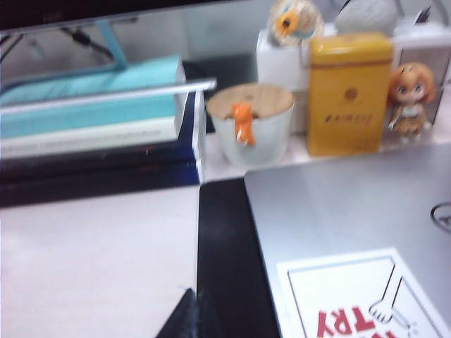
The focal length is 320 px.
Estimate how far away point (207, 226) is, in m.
0.321
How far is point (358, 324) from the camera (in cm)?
20.3
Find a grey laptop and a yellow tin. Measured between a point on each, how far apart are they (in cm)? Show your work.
Grey laptop: pixel (368, 202), depth ≈ 29.5 cm
Yellow tin: pixel (349, 72), depth ≈ 35.0 cm
Offset across the image ≈ 13.6 cm
Depth offset = 35.0 - 29.5 = 5.5 cm
Total distance = √(offset across the image² + depth offset²) = √(13.6² + 5.5²) = 14.7 cm
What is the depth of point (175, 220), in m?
0.338
